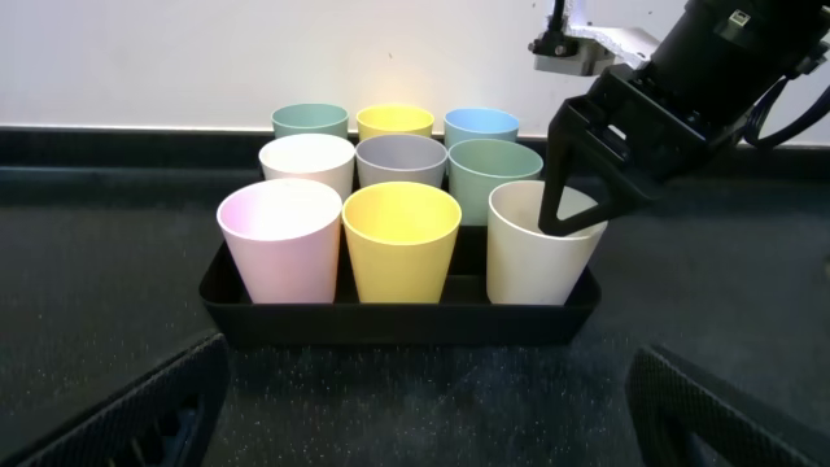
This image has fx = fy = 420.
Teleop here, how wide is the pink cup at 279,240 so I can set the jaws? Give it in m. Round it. 0.06 m.
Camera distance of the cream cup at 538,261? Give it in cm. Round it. 25 cm.
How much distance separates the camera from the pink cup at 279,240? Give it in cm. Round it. 23 cm.
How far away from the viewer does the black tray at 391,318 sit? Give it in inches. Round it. 10 in.
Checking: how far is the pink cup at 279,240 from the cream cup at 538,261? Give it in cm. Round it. 15 cm.
